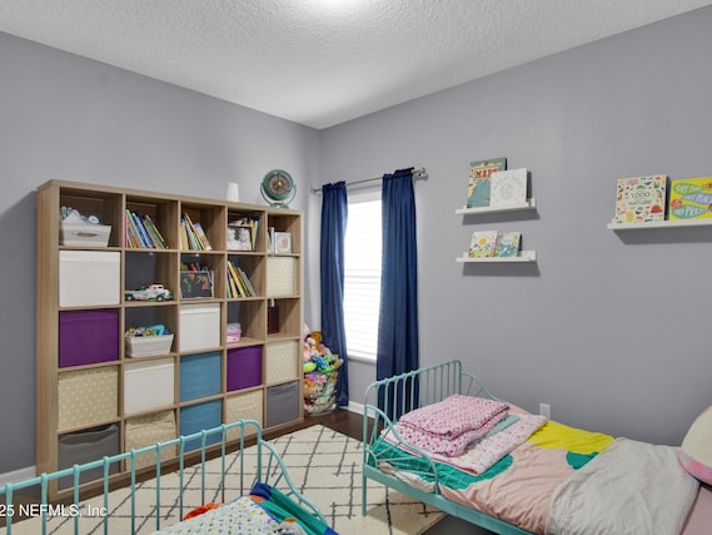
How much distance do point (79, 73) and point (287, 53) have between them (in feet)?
4.53

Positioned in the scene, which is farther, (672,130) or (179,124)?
(179,124)

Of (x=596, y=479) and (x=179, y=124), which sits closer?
(x=596, y=479)

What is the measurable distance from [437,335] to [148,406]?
2.07 metres

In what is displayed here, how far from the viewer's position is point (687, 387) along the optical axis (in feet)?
7.64

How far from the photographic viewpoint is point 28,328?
2860 millimetres

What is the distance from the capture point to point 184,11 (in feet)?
8.09

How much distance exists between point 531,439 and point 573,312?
2.79 ft

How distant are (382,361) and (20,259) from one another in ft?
8.47

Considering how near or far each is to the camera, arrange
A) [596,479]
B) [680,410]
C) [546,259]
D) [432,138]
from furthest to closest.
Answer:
[432,138]
[546,259]
[680,410]
[596,479]

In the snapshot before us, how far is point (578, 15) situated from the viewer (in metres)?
2.40

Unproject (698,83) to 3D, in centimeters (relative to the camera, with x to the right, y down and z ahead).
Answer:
(178, -95, 230)

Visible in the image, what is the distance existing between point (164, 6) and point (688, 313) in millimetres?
3192

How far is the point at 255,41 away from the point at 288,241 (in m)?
1.56

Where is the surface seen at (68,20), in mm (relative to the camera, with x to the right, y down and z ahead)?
(-1613, -1384, 2598)

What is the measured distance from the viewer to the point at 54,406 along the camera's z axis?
2600 mm

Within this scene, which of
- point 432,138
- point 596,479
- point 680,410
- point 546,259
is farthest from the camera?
point 432,138

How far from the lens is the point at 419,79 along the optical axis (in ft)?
10.7

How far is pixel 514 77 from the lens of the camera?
302cm

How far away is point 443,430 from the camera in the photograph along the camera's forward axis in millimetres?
2213

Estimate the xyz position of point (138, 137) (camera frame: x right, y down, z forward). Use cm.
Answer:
(-156, -93, 330)

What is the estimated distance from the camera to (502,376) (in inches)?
121

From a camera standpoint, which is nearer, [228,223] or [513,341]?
[513,341]
